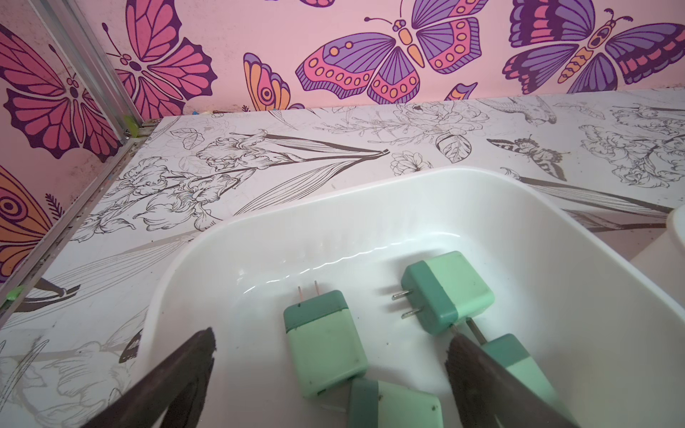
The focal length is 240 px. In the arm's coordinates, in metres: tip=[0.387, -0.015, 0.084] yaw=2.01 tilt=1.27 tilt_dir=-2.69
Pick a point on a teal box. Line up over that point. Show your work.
Teal box: pixel (326, 351)
Spot straight below the gripper: (333, 380)
Gap right in the picture ≈ -0.003 m
Gap up in the picture ≈ 0.014 m
Picture right, in the arm's axes = (cos(yaw), sin(yaw)) = (cos(2.01), sin(2.01)) = (-0.425, 0.905)
Picture up, in the arm's axes = (-sin(yaw), cos(yaw)) = (-0.905, -0.425)
Move = gap right · picture right + gap up · picture up = -0.003 · (-0.425, 0.905) + 0.014 · (-0.905, -0.425) = (-0.011, -0.009) m
Goal = tip + move = (0.387, -0.015) + (-0.011, -0.009) = (0.376, -0.024) m
Distance to move = √((-0.011)² + (-0.009)²) = 0.014 m
Lined up before moving (within 0.02 m)? 0.014 < 0.02, so yes
